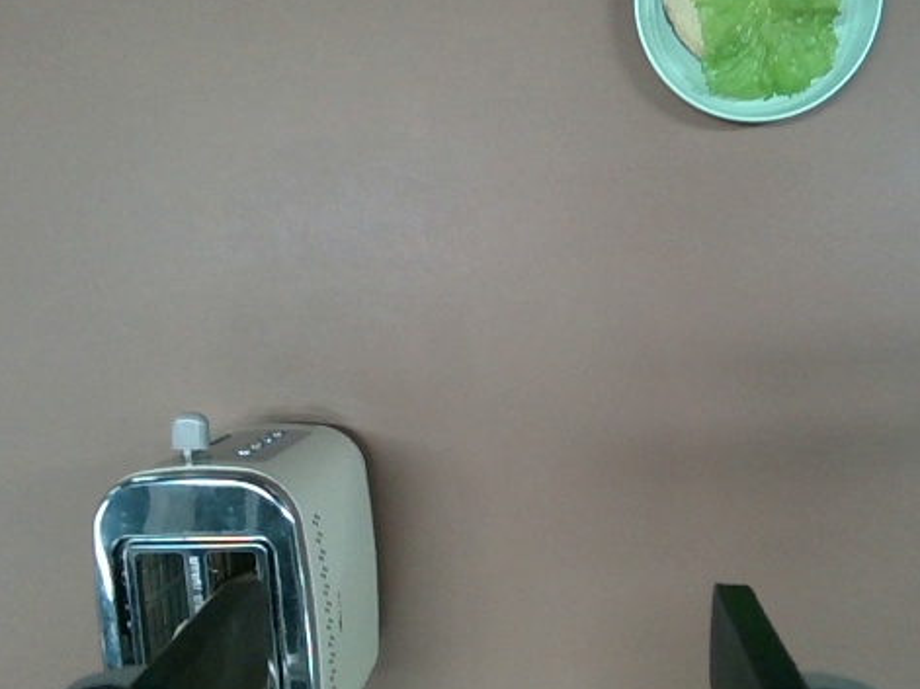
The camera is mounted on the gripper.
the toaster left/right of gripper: Left
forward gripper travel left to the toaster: 34.3 centimeters
